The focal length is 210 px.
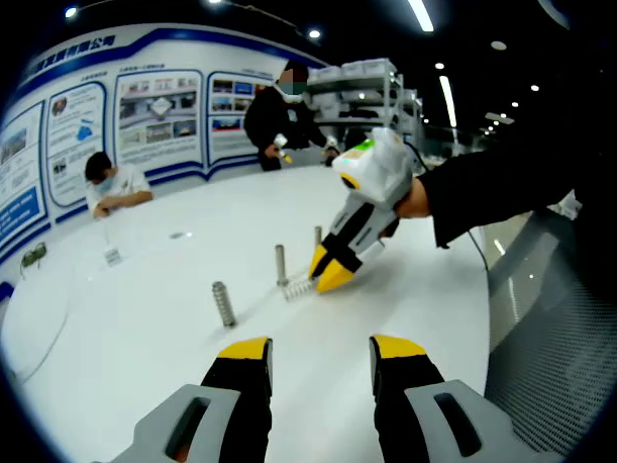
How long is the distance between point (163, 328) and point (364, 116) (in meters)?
2.544

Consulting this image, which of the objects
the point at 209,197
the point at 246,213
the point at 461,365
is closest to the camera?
the point at 461,365

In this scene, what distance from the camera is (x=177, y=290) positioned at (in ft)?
0.858

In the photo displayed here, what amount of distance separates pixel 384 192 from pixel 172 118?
222.7cm

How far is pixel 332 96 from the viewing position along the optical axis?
3.144 m

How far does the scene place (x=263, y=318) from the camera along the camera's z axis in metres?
0.226

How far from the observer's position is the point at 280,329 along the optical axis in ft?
0.699

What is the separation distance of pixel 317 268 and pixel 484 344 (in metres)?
0.235

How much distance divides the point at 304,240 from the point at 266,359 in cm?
33.2

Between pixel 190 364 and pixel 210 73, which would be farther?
pixel 210 73

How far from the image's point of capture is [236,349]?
0.282 ft

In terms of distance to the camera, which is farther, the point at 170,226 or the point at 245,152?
the point at 245,152

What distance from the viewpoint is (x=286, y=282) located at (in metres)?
0.282

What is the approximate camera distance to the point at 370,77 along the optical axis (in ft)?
6.113

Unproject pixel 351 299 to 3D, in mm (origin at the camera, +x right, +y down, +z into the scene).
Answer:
(54, 85, 254)

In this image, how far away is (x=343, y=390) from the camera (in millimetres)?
143

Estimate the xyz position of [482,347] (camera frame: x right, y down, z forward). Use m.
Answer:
(0.191, 0.127, 0.152)

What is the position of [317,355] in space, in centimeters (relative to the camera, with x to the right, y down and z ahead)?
(0.8, 11.8, 18.1)

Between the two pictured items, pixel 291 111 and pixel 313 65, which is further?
pixel 313 65

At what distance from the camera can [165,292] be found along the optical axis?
10.04 inches

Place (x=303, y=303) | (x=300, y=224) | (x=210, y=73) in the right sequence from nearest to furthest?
(x=303, y=303)
(x=300, y=224)
(x=210, y=73)

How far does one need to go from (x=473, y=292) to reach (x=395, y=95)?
3.127 m

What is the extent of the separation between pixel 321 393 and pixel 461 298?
0.226 metres
